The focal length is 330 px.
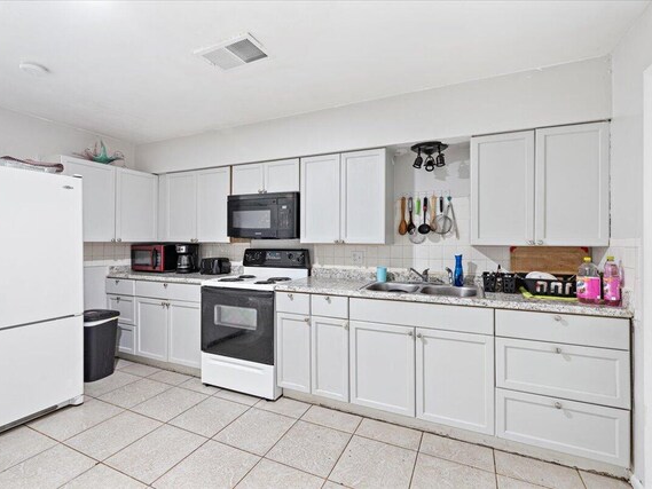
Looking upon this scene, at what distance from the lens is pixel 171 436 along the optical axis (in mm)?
2135

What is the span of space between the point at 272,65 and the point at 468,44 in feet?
3.97

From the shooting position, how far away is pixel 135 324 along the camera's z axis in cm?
341

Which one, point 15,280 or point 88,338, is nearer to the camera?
point 15,280

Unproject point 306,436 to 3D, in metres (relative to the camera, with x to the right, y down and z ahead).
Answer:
(-0.12, 1.24, 2.13)

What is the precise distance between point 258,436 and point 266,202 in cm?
190

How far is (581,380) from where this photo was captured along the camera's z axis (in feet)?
5.82

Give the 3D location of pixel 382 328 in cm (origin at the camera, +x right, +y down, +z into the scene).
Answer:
(38, 57, 225)

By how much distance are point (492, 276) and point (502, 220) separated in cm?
40

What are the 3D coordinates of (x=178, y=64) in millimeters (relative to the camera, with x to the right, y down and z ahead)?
(-966, -1177, 2180)

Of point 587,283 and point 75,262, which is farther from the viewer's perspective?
point 75,262

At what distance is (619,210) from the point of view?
6.08 ft

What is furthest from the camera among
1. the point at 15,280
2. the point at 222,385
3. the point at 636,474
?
the point at 222,385

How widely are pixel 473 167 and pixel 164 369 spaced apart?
10.9 feet

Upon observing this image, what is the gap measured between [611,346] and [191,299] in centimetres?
306

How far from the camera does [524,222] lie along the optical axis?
2192mm

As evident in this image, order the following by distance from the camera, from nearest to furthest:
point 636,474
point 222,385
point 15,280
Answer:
1. point 636,474
2. point 15,280
3. point 222,385

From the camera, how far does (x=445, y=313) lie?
207cm

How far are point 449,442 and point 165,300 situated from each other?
2687mm

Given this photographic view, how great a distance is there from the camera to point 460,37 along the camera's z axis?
6.07 feet

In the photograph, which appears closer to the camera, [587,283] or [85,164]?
[587,283]

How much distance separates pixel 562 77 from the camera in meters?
2.09

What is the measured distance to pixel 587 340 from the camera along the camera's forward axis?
5.77 ft
